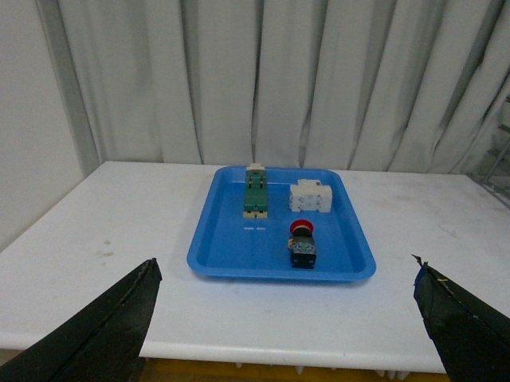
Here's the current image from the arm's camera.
required lateral move for the blue tray at (x=234, y=246): Left
forward distance from the fingertips along the tool axis to the blue tray at (x=234, y=246): 32.0cm
